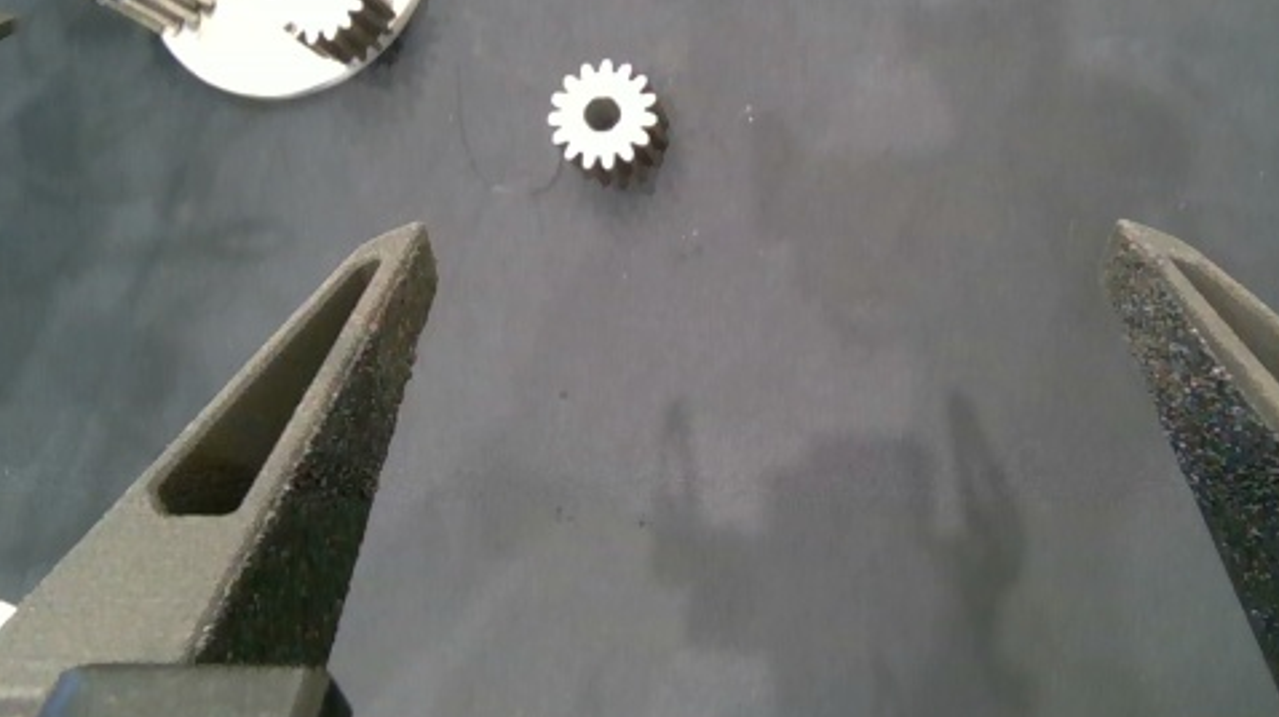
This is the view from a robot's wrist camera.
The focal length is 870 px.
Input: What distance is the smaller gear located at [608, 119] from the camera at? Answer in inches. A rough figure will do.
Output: 13 in
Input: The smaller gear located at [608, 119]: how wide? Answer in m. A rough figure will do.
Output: 0.04 m
